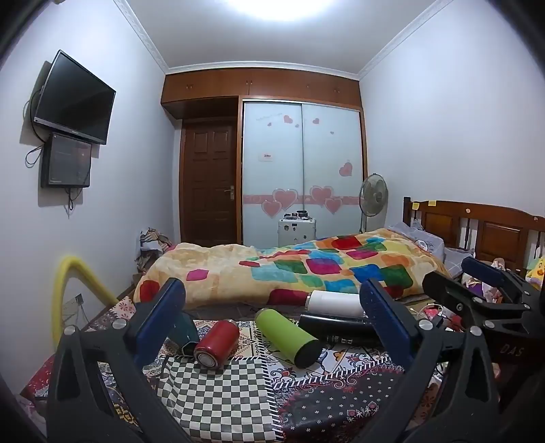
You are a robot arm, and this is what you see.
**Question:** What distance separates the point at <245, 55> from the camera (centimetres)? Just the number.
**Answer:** 185.8

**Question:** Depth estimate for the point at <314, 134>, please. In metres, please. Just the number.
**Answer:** 2.260

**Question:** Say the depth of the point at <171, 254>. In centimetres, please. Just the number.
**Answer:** 90.7

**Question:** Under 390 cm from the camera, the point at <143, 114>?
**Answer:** Yes

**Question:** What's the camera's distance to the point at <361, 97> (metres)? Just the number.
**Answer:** 2.233

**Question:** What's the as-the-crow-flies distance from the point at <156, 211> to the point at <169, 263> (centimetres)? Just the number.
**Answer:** 166.4

